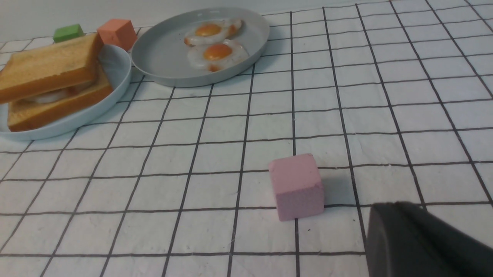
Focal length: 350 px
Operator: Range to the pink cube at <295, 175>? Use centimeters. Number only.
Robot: 25.7
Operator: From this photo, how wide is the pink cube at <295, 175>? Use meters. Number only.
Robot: 0.034
